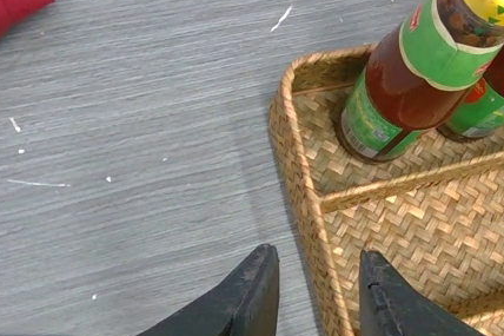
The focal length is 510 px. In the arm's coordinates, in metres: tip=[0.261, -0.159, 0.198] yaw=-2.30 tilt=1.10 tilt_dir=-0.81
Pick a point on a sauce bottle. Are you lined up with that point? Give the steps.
Sauce bottle: pixel (430, 59)
Spot straight below the gripper: (271, 284)
Error right in the image: about 0.052 m
Error up in the image: about 0.086 m
Image right, in the arm's axes = (cos(yaw), sin(yaw)) = (cos(-2.30), sin(-2.30)) = (-0.666, -0.746)
Image up, in the arm's axes = (-sin(yaw), cos(yaw)) = (0.746, -0.666)
Move = error right * image right + error up * image up = 0.052 * (-0.666, -0.746) + 0.086 * (0.746, -0.666) = (0.030, -0.096) m
New position = tip + move = (0.261, -0.159) + (0.030, -0.096) = (0.291, -0.255) m
Length of the move = sqrt(0.030^2 + (-0.096)^2) = 0.101 m
Lined up (within 0.02 m)? 0.101 >= 0.02, so no
